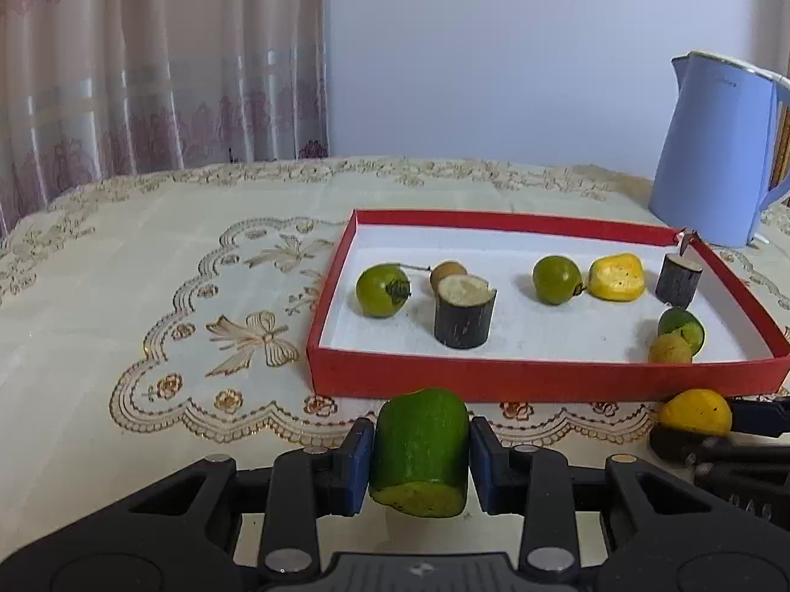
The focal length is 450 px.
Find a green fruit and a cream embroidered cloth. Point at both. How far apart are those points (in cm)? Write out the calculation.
Green fruit: at (419, 462), depth ~ 12.0 cm
Cream embroidered cloth: at (130, 337), depth ~ 26.5 cm
Difference across the image ~ 20.4 cm
Depth difference = 26.5 - 12.0 = 14.5 cm
Straight-line distance = sqrt(difference across the image**2 + depth difference**2) = sqrt(20.4**2 + 14.5**2) = 25.0 cm
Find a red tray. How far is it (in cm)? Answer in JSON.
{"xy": [352, 359], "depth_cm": 21.8}
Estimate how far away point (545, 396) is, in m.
0.231
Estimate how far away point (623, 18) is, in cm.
84.4
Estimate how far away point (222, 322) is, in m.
0.286
